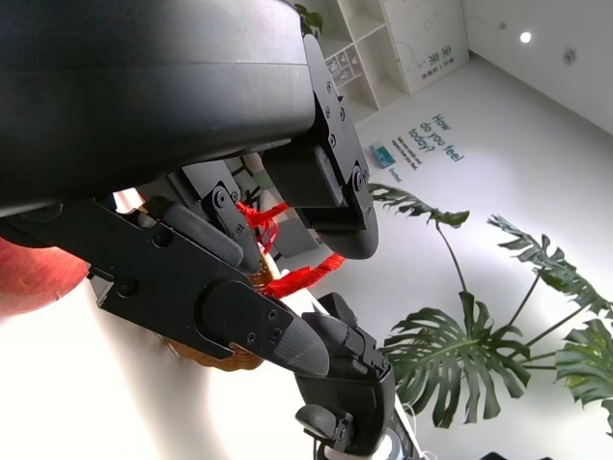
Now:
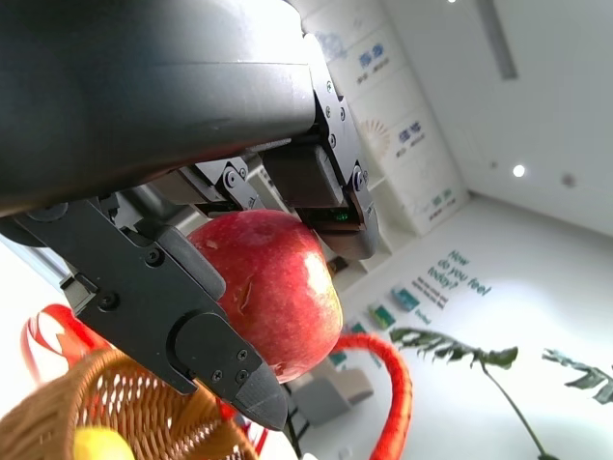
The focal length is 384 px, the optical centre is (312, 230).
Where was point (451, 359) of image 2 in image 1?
[411, 214]
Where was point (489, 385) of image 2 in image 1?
[438, 238]
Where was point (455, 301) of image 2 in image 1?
[428, 163]
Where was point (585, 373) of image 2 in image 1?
[518, 238]
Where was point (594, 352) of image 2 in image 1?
[533, 222]
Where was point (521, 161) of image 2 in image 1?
[530, 28]
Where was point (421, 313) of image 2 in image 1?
[394, 171]
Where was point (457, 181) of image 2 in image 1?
[460, 38]
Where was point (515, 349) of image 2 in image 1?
[467, 212]
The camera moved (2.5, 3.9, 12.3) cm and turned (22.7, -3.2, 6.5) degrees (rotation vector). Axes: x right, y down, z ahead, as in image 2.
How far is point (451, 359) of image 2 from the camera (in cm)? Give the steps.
In image 1: (411, 214)
Lens distortion: small
With the camera's turn undone = (411, 214) rotated by (-22.7, 3.2, -6.5) degrees = (448, 359)
Disparity in x = 448 − 451 = -3 px, too small to triangulate
Depth by eye ≈ 193.3 cm
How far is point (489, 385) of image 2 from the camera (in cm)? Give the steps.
In image 1: (438, 238)
Lens distortion: small
With the camera's turn undone = (438, 238) rotated by (-22.7, 3.2, -6.5) degrees = (484, 384)
Disparity in x = 484 − 489 = -5 px, too small to triangulate
Depth by eye ≈ 253.9 cm
